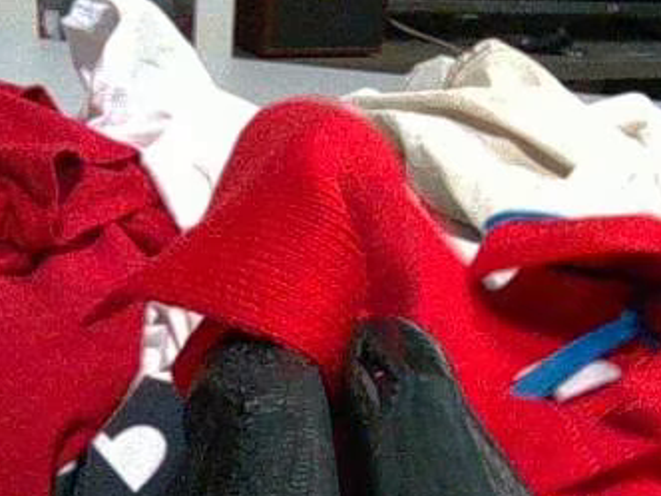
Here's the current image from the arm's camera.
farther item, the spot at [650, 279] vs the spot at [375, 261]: The spot at [650, 279].
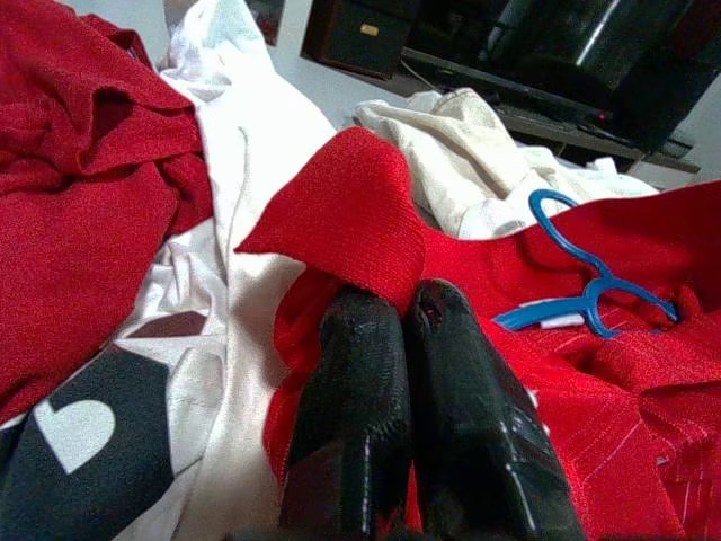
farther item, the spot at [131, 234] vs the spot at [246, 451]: The spot at [131, 234].
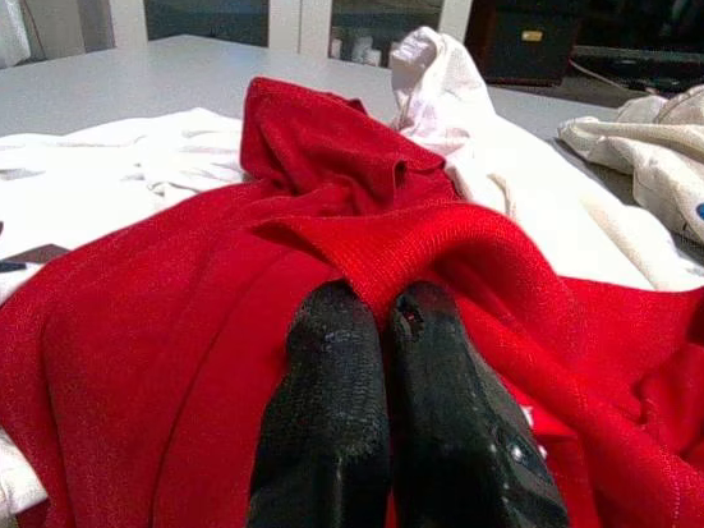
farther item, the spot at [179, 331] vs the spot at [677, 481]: The spot at [179, 331].
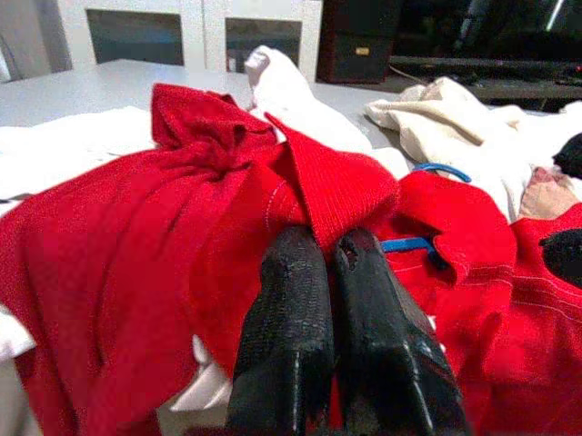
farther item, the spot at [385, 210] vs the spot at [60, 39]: The spot at [60, 39].
